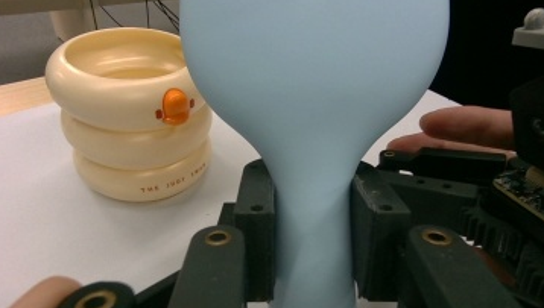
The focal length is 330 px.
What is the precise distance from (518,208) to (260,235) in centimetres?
9.7

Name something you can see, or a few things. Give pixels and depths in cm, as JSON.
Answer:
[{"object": "cream ringed cup", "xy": [128, 123], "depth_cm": 19.7}]

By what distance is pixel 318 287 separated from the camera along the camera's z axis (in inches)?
3.57

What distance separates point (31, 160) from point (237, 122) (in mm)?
260

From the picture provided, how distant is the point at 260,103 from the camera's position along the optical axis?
0.283ft

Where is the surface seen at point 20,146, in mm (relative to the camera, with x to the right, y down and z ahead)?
(-213, -6, 282)

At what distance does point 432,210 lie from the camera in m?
0.13

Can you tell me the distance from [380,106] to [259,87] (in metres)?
0.03

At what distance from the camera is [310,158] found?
0.294ft

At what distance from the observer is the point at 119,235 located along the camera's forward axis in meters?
0.23

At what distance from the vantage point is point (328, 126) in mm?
87

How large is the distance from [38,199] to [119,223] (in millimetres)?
64

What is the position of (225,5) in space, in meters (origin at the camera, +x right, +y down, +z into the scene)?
(-0.011, -0.035, 0.078)

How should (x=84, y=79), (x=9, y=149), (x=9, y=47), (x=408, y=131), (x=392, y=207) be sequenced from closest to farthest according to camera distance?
(x=392, y=207) → (x=84, y=79) → (x=9, y=149) → (x=408, y=131) → (x=9, y=47)

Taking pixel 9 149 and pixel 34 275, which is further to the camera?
pixel 9 149

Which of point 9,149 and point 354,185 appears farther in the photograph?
point 9,149

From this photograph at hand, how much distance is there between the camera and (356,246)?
87 millimetres

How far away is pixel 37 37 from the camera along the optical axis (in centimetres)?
194.0
